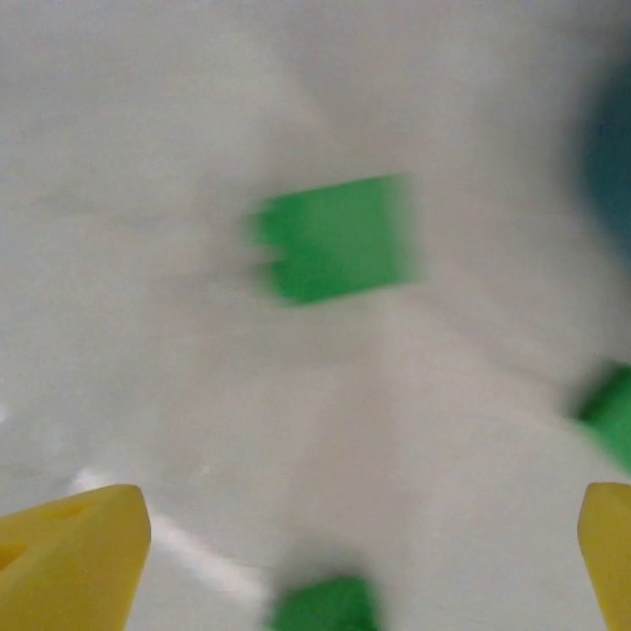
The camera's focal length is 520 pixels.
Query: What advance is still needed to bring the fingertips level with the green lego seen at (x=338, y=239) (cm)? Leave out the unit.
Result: 7.3
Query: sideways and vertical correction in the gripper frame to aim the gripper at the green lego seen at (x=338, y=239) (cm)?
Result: left 0.6 / up 2.8
